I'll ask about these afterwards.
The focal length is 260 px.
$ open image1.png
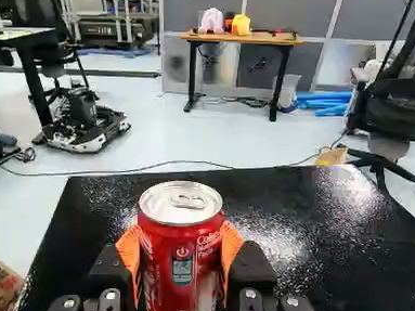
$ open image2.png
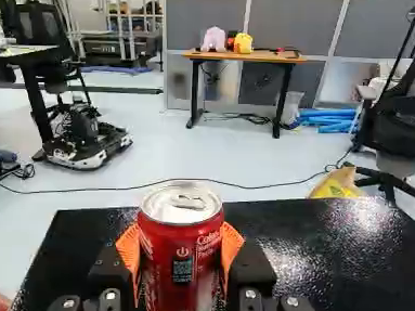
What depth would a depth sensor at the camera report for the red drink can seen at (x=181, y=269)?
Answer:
About 15 centimeters.
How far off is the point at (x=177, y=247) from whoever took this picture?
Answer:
About 15 centimeters.
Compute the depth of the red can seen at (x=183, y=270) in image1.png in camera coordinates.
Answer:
About 16 centimeters.
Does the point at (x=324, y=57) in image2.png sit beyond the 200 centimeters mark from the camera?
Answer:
Yes.
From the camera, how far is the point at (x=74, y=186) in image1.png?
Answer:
About 35 centimeters.
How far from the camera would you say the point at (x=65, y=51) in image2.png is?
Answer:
About 203 centimeters.
